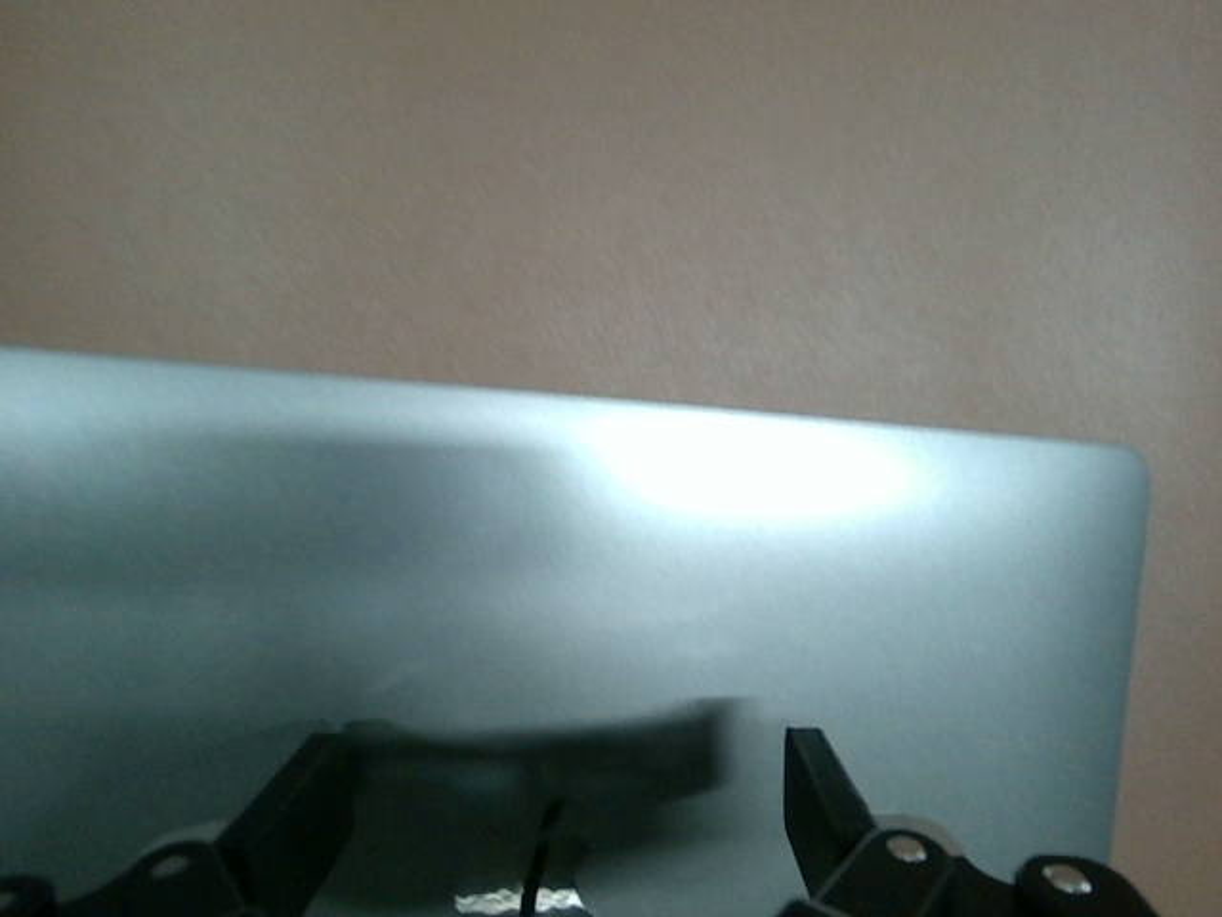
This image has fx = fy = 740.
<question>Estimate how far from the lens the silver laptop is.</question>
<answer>Maybe 14.9 cm.</answer>
